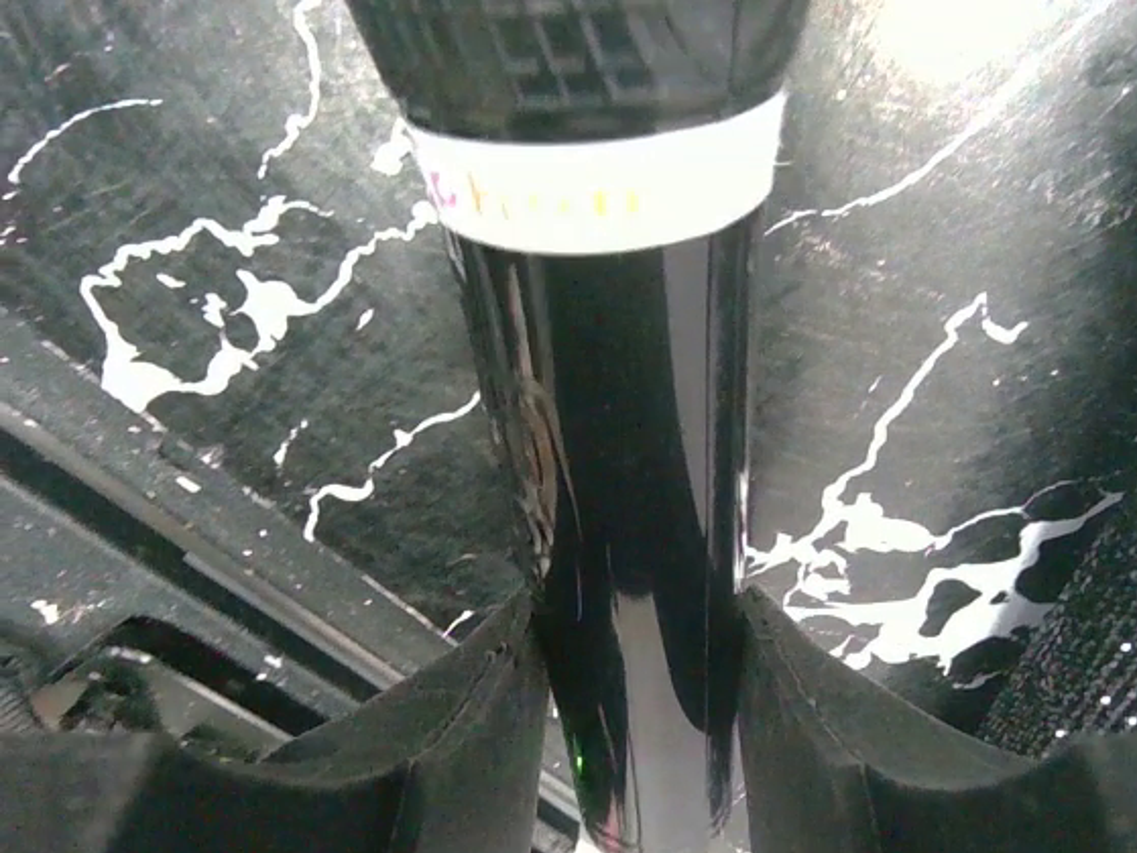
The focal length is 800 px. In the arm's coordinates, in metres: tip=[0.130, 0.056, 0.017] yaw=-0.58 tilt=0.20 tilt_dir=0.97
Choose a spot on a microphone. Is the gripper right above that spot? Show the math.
Microphone: pixel (594, 137)
Spot straight below the gripper: (644, 602)
Error right in the picture ≈ -0.003 m
Error up in the picture ≈ 0.090 m
Picture right, in the arm's axes = (cos(yaw), sin(yaw)) = (cos(-0.58), sin(-0.58)) = (0.836, -0.548)
Picture up, in the arm's axes = (-sin(yaw), cos(yaw)) = (0.548, 0.836)
Move = error right × picture right + error up × picture up = -0.003 × (0.836, -0.548) + 0.090 × (0.548, 0.836) = (0.047, 0.077) m
Target = tip + move = (0.130, 0.056) + (0.047, 0.077) = (0.177, 0.133) m
Distance to move = √(0.047² + 0.077²) = 0.090 m
Lined up (within 0.02 m)? 0.090 ≥ 0.02, so no
